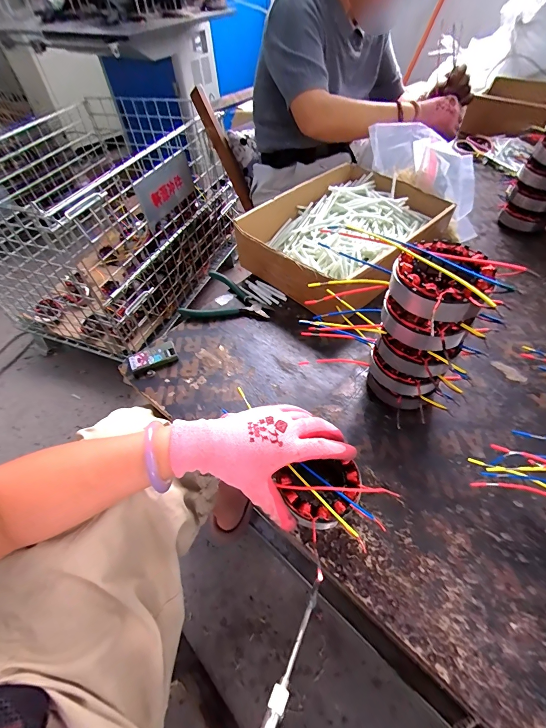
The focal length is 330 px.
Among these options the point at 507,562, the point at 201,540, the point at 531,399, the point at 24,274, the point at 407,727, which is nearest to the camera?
the point at 507,562

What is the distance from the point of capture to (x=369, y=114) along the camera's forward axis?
0.705 m

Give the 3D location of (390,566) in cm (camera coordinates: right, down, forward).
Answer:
(11.5, 19.8, 32.4)

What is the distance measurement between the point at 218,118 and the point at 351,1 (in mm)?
461

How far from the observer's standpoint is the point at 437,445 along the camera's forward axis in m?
0.401

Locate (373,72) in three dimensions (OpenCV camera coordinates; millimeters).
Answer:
(267, -771, 876)

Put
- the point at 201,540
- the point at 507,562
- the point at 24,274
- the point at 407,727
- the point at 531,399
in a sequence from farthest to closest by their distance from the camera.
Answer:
1. the point at 24,274
2. the point at 201,540
3. the point at 407,727
4. the point at 531,399
5. the point at 507,562

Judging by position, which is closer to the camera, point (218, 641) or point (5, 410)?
point (218, 641)

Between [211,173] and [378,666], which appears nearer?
[378,666]

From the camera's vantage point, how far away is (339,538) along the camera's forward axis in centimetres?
34.2

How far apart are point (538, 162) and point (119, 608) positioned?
0.919 m

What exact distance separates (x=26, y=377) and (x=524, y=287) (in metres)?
1.533

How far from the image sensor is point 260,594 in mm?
756

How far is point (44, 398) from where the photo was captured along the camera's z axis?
46.60 inches

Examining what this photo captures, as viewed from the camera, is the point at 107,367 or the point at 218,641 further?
the point at 107,367

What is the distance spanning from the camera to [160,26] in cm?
126.2

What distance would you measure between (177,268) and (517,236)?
37.16 inches

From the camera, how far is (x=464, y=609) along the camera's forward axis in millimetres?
301

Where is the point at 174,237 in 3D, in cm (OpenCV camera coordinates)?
(-31.9, -41.2, 107.6)

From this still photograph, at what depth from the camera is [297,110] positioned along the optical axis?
0.725m

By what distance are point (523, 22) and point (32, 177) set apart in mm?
1754

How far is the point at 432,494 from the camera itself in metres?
0.367

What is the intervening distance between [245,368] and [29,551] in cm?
30.5
